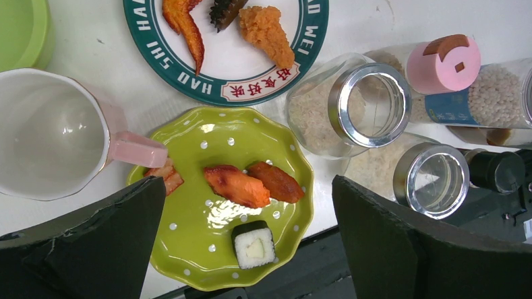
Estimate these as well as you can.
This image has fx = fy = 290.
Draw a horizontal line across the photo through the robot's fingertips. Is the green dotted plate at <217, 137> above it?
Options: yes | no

yes

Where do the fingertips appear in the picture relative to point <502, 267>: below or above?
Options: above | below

above

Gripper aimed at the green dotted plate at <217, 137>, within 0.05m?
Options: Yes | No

No

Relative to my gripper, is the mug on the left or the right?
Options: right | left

left

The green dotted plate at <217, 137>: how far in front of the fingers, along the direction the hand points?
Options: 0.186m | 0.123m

0.123m

